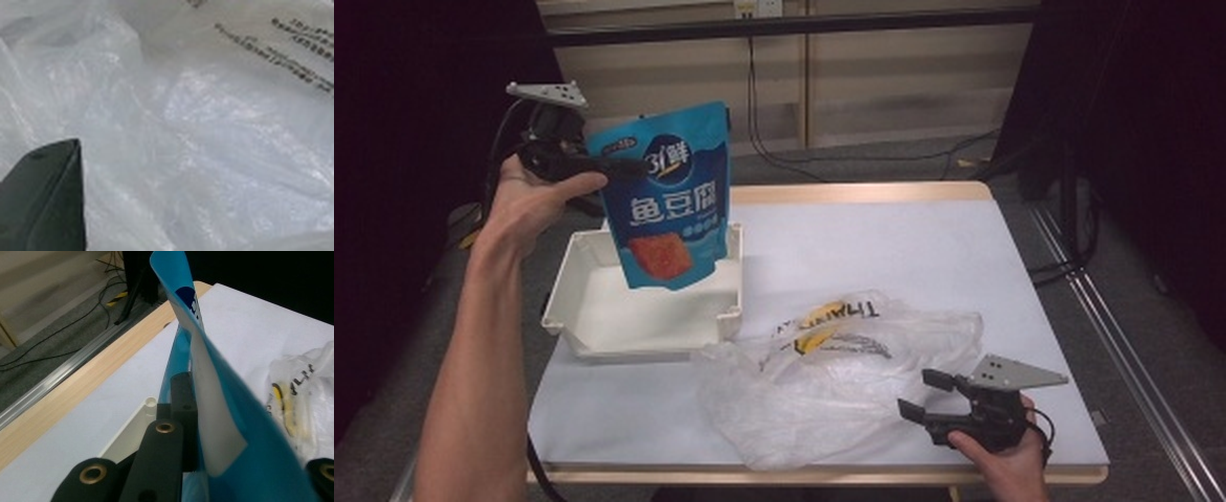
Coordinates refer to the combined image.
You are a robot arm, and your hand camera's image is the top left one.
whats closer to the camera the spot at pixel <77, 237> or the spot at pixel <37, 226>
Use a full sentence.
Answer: Depth-wise, of the spot at pixel <77, 237> and the spot at pixel <37, 226>, the nearer is the spot at pixel <37, 226>.
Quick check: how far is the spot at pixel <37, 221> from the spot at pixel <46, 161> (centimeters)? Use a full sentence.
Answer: The distance of the spot at pixel <37, 221> from the spot at pixel <46, 161> is about 1.9 centimeters.
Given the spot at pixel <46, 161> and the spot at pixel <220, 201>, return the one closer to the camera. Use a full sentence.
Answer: From the camera's viewpoint, the closer of the spot at pixel <46, 161> and the spot at pixel <220, 201> is the spot at pixel <46, 161>.
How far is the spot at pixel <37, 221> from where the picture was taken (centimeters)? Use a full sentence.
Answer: Measured from the camera, the spot at pixel <37, 221> is 7.3 centimeters away.
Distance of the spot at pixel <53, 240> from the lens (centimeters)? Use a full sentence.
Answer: The distance between the lens and the spot at pixel <53, 240> is 7.9 centimeters.
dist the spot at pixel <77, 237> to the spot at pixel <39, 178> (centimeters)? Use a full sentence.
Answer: The real-world distance between the spot at pixel <77, 237> and the spot at pixel <39, 178> is approximately 1.6 centimeters.
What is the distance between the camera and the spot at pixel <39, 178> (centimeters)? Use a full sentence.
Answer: The spot at pixel <39, 178> sits 8.4 centimeters from the camera.
